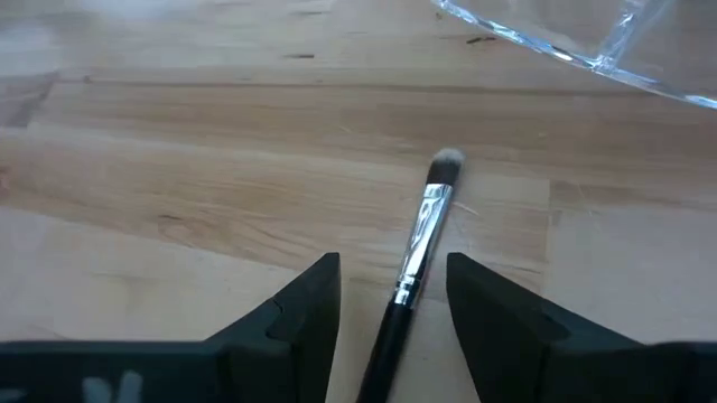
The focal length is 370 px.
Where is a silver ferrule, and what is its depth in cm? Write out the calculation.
Location: (437, 191)
Opposite edges: (403, 304), (441, 184)
Apparent span = sqrt((441 - 403)**2 + (304 - 184)**2) = 126 px
Real span ~ 3.7 cm
Depth = focal length * real span / apparent span = 370 * 3.7 / 126 = 10.9 cm
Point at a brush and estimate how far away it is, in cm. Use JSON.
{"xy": [446, 162], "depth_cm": 11.2}
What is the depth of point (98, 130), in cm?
17.6
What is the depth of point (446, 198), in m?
0.108
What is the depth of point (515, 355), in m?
0.068
